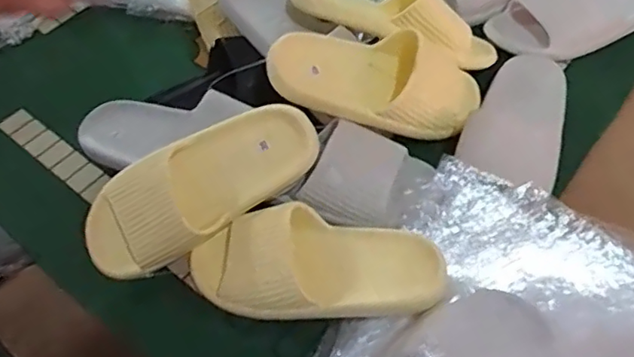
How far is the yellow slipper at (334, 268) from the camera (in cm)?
55.6
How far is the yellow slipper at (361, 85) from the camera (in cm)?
63.8
